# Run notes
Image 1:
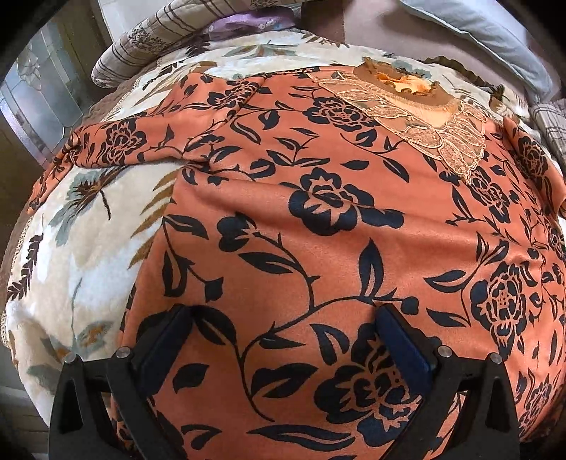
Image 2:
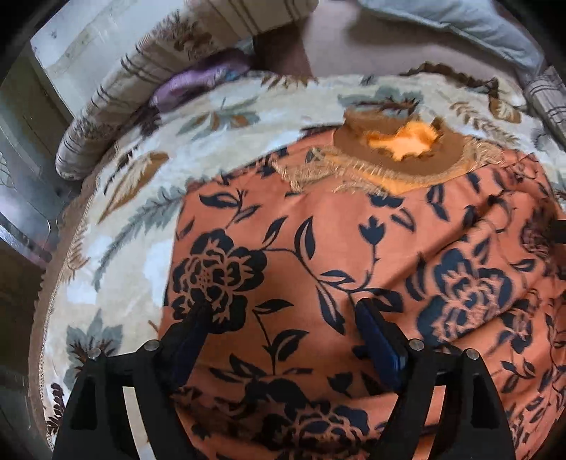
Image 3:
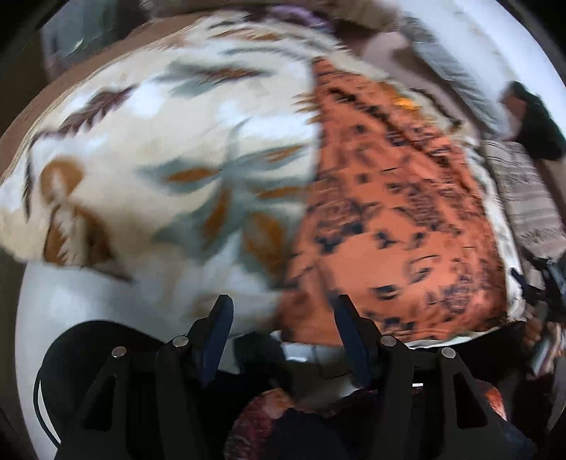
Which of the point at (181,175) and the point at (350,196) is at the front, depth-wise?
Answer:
the point at (181,175)
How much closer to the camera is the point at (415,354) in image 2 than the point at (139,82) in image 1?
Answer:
25.7 cm
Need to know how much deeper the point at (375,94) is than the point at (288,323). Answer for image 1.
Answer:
10.8 cm
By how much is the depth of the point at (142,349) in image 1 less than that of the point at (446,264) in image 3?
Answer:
14.0 cm
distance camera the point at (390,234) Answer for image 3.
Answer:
18.3 cm
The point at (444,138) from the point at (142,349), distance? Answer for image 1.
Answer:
30.1 cm
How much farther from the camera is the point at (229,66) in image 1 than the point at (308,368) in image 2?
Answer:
16.8 cm
